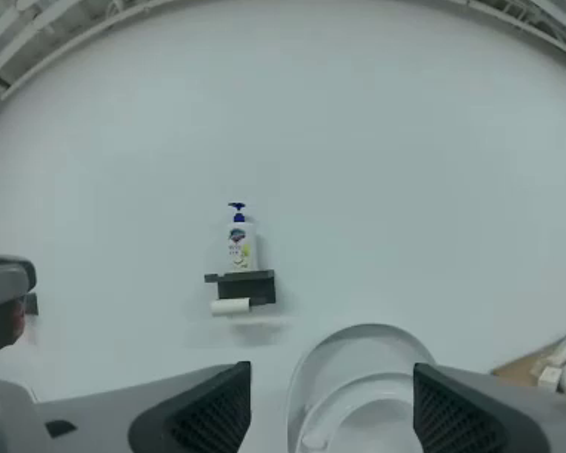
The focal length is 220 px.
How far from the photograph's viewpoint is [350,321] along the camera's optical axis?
24.10 inches

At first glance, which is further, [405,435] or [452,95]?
[452,95]

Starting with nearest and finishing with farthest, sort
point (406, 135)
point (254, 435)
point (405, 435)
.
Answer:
point (405, 435) → point (254, 435) → point (406, 135)

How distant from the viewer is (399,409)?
358 millimetres

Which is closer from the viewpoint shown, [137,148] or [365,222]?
[365,222]

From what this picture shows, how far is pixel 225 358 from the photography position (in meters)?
0.632

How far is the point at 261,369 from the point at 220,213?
19.80 inches

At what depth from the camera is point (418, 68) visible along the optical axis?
0.787m

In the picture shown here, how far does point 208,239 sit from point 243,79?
0.627 m

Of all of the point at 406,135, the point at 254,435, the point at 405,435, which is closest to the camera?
the point at 405,435

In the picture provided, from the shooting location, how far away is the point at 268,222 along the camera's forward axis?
701mm

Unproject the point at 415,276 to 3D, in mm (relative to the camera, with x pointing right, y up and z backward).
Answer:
(416, -150, -611)

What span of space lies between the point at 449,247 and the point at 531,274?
1.410 feet

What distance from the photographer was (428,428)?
0.052m

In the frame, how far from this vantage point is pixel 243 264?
63.1cm

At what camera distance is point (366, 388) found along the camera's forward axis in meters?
0.328

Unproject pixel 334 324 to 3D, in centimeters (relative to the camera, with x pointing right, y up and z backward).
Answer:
(14.8, -29.6, -61.7)

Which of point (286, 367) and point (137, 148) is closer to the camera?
point (286, 367)

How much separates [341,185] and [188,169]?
1.686 ft

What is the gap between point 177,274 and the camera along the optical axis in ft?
2.288

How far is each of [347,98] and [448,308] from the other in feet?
2.738

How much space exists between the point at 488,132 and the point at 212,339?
1.327 m

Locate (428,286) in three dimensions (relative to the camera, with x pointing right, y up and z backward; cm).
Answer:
(46.3, -18.4, -59.7)
